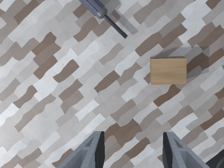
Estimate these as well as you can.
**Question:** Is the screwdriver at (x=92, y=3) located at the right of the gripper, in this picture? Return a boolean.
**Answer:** false

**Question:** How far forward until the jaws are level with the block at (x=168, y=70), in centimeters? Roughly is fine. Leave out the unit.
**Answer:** 23

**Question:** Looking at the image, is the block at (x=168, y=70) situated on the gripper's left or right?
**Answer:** right

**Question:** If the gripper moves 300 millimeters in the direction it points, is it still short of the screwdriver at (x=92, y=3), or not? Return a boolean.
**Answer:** false

